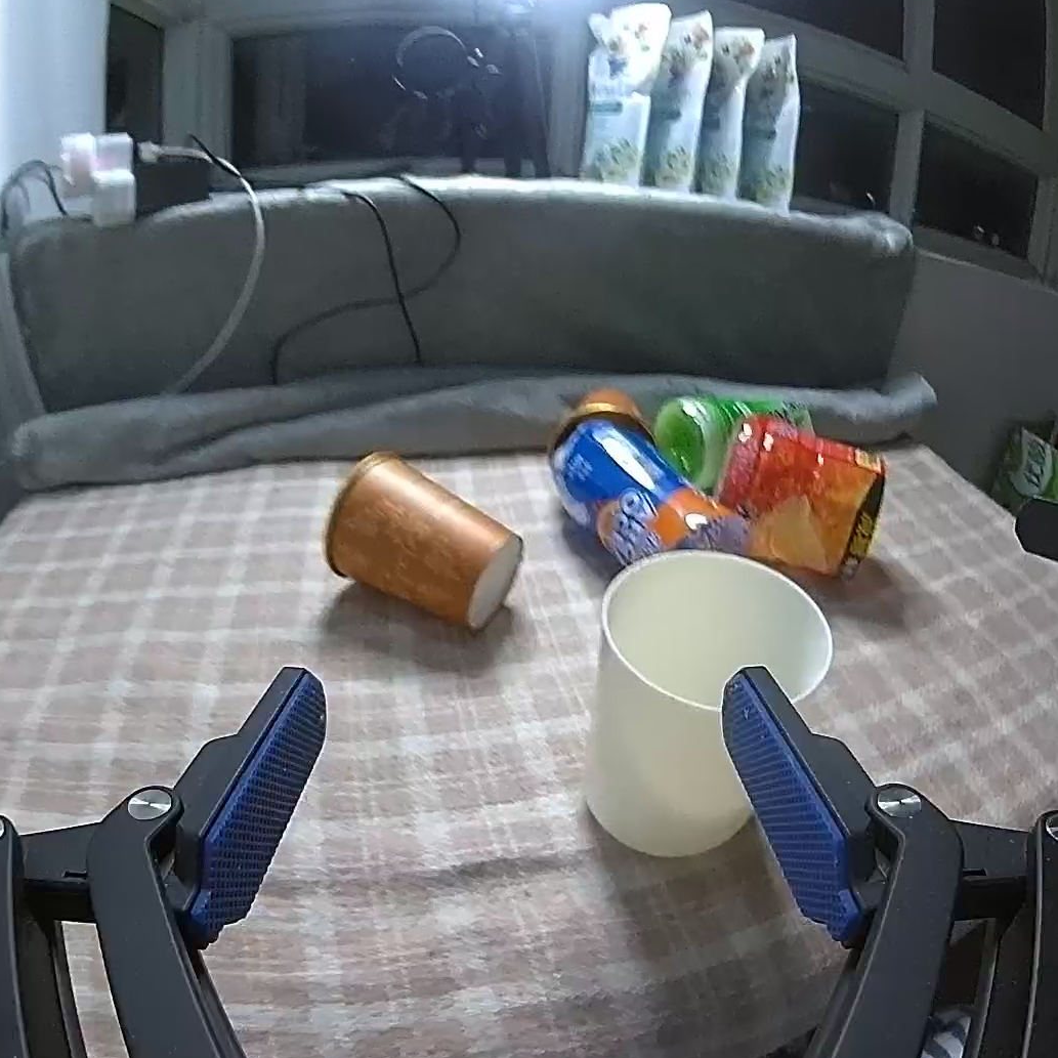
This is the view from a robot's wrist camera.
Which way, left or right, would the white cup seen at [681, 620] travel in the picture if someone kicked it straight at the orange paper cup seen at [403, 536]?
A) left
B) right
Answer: A
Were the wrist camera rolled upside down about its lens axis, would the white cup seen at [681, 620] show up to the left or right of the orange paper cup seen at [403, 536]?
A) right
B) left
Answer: B
